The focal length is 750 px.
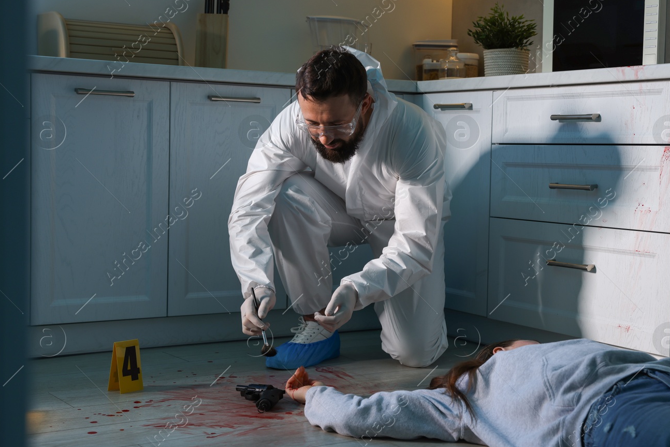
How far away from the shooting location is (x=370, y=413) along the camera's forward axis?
1.50 meters

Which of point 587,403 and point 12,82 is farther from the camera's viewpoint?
point 587,403

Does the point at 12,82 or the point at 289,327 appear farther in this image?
the point at 289,327

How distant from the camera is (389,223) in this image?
88.4 inches

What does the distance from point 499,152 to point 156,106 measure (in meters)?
1.07

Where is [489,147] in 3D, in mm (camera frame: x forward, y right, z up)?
(2396, 495, 243)

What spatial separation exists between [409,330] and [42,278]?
42.0 inches

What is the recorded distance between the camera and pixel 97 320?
226 cm

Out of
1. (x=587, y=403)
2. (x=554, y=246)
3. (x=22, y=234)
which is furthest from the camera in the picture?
(x=554, y=246)

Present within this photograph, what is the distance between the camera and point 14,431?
296 millimetres

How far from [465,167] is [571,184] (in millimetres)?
425

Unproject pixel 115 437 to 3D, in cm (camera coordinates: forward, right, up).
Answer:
(153, -45, -44)

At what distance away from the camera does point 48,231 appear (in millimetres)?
2188

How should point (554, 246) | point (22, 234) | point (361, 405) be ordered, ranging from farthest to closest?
point (554, 246)
point (361, 405)
point (22, 234)

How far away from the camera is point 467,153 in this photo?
247cm

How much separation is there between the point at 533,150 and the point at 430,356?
69cm

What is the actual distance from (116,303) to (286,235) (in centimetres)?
58

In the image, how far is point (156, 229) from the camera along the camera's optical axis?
2.32m

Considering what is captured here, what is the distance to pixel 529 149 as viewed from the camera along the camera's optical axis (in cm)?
227

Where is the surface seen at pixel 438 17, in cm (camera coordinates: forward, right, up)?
(329, 46, 91)

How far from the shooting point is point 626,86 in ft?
6.59

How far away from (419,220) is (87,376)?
3.20ft

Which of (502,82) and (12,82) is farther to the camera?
(502,82)
